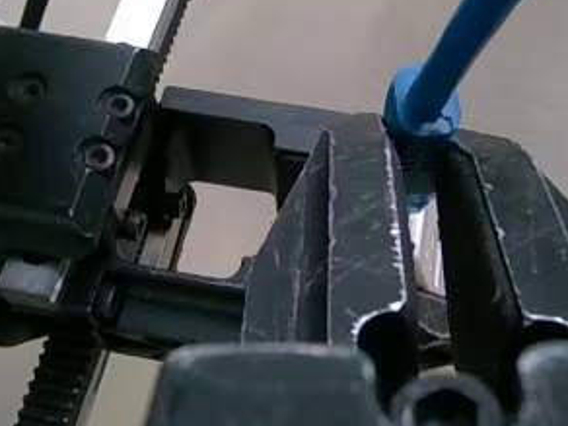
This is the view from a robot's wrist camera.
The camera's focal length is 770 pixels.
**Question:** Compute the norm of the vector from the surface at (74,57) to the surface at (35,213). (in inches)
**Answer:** ~1.1 inches

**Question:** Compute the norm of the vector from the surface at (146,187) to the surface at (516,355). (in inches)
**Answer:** ~3.4 inches

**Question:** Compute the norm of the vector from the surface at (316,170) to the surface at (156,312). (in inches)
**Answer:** ~1.9 inches

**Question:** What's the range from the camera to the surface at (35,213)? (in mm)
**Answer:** ~109 millimeters

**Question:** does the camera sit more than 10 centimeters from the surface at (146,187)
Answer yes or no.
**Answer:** Yes

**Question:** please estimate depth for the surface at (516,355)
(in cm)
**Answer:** ~6.5 centimeters

